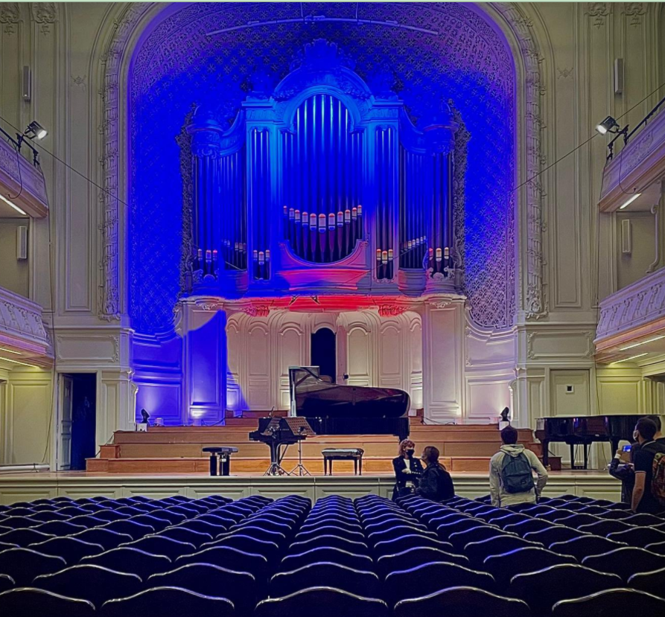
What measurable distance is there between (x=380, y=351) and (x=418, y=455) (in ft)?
14.2

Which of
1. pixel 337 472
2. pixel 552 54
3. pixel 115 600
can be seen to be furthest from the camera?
pixel 552 54

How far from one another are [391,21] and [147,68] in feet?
16.5

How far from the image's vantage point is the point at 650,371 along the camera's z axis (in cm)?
1555

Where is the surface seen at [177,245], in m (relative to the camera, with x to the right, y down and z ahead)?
(-3.16, -1.28, 18.34)

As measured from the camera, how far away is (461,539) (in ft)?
15.5

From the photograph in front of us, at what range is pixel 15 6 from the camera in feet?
53.1

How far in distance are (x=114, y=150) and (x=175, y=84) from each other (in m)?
2.93

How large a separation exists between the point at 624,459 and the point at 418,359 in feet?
36.0

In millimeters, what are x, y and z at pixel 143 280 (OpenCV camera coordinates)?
(-3669, -534, 17422)

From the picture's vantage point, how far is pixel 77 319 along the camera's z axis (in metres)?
16.0

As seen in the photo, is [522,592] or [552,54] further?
[552,54]

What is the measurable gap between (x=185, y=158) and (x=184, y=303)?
120 inches

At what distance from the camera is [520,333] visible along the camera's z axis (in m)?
16.2

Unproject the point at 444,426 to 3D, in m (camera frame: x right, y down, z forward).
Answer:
(1.90, 1.99, 15.16)

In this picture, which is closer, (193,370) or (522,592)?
(522,592)

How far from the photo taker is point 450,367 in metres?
17.8

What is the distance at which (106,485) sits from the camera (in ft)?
38.9

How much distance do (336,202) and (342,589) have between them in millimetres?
14617

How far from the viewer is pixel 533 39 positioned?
647 inches

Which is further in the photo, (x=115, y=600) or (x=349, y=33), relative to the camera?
(x=349, y=33)

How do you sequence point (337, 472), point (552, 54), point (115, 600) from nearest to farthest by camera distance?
1. point (115, 600)
2. point (337, 472)
3. point (552, 54)

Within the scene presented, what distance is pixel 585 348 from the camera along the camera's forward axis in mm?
15891
